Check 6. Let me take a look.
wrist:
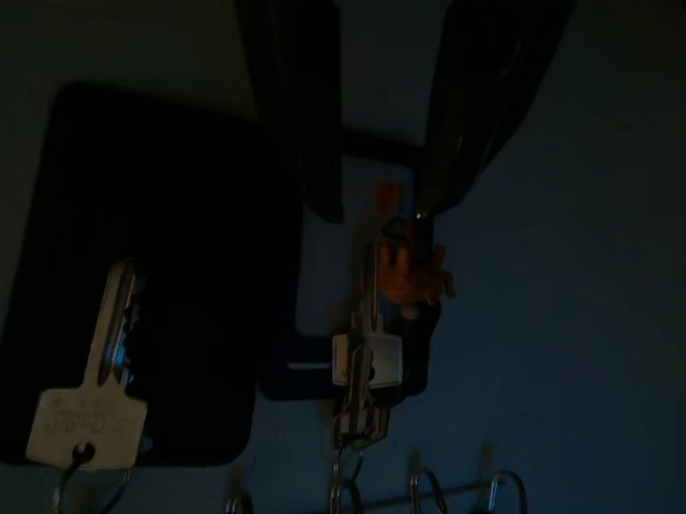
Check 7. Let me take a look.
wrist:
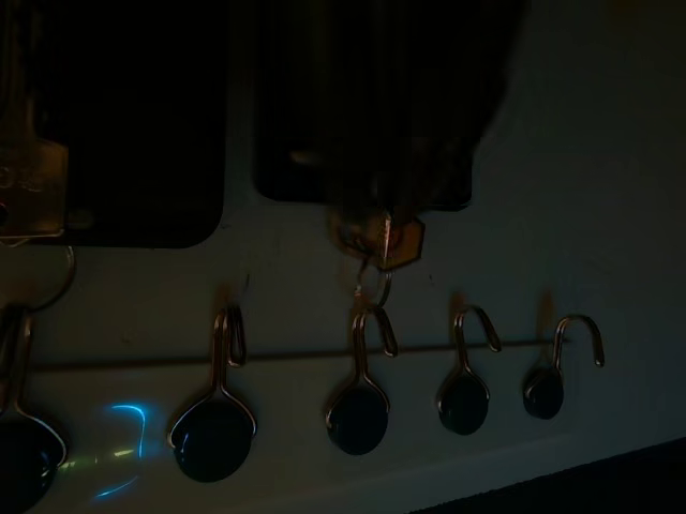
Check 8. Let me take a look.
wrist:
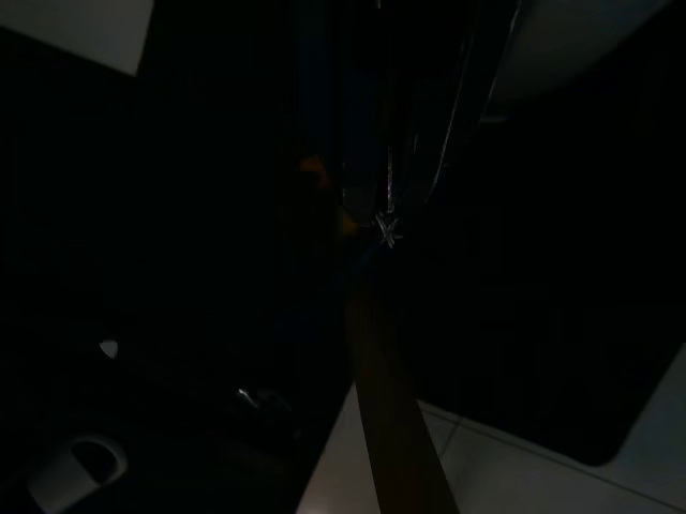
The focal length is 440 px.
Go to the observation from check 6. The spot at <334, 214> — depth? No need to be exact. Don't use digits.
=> One hundred ten millimetres.
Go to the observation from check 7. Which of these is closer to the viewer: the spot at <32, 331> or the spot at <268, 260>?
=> The spot at <32, 331>.
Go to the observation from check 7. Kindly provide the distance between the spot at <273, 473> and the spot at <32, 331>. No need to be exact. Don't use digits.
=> Eighty-four millimetres.
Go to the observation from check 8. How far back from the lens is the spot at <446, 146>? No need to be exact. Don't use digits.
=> Seventy-five millimetres.
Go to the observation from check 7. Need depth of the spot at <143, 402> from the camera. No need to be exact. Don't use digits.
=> One hundred twenty-six millimetres.
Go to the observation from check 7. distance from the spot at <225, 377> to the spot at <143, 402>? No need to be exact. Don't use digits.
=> Twenty-four millimetres.
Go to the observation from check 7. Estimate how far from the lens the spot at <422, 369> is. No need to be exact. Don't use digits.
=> One hundred sixty-eight millimetres.
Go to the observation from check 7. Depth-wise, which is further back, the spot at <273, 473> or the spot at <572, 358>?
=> The spot at <572, 358>.
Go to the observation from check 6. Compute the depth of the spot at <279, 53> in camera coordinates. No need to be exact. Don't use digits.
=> Sixty-nine millimetres.
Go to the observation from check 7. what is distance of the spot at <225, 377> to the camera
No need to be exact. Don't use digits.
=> One hundred thirty-five millimetres.
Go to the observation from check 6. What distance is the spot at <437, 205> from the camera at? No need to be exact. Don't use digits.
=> One hundred millimetres.
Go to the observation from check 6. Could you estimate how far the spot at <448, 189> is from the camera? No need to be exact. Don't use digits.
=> Ninety-four millimetres.
